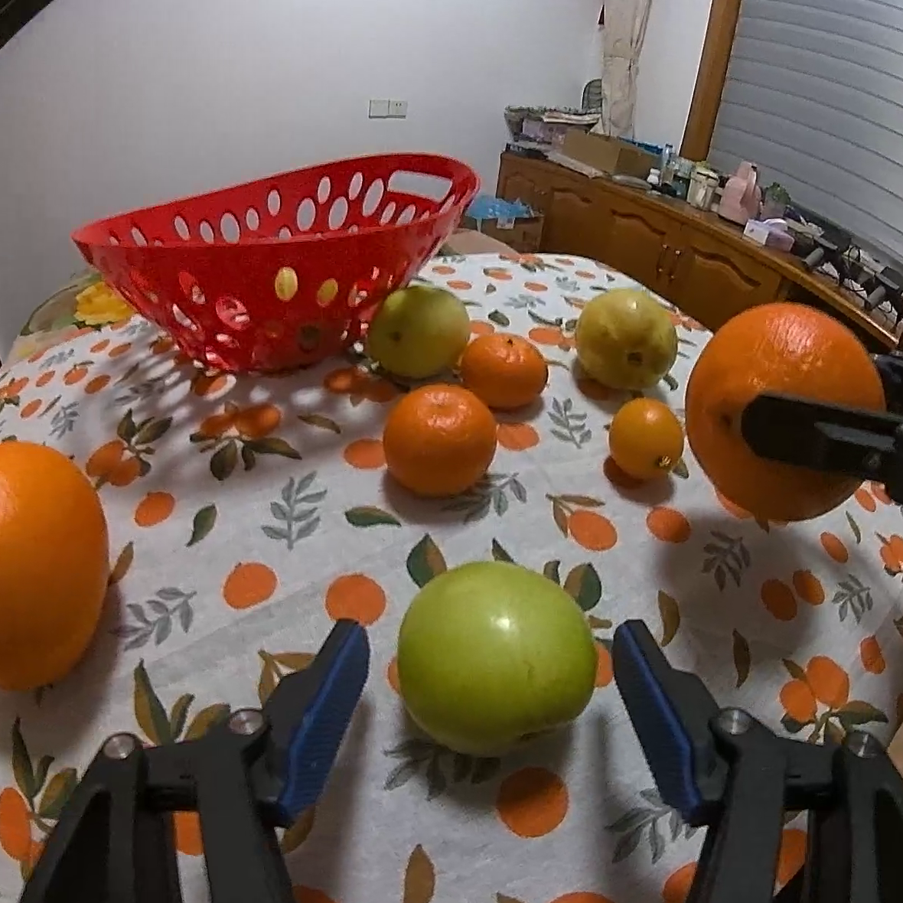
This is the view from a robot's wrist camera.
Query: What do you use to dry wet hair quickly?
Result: A hair dryer
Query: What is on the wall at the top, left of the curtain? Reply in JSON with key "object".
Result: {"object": "white wall socket or switch plate"}
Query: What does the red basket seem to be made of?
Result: The red basket seems to be made of plastic.
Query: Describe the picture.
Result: A gripper reaches toward a round green fruit on a table with a patterned cloth, with other fruits and a red basket around it.
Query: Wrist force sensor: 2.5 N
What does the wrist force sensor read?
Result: The wrist force sensor reads 2.5 N.
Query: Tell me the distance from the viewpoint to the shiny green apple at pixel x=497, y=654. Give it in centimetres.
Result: 9.7 cm
